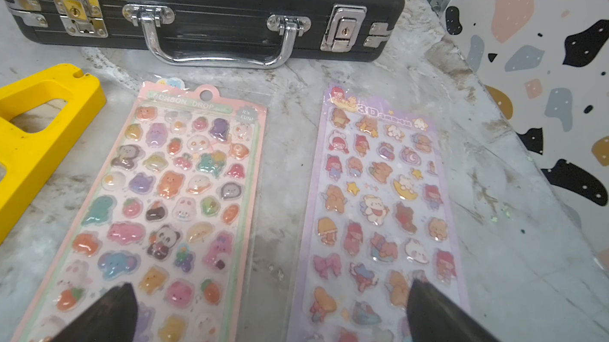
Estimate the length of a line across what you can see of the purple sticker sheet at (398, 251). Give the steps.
True size ≈ 9.6 cm
Edges: (302, 237), (459, 261)
Apparent size = √((459 - 302)² + (261 - 237)²) = 159 px
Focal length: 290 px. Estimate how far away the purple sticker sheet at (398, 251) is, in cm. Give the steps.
Depth = focal length × true size / apparent size = 290 × 9.6 / 159 = 17.5 cm
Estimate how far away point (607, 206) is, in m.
0.244
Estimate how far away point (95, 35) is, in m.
0.216
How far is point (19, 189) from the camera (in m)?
0.146
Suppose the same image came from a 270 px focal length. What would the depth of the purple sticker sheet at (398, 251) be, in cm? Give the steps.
Depth = focal length × true size / apparent size = 270 × 9.6 / 159 = 16.3 cm
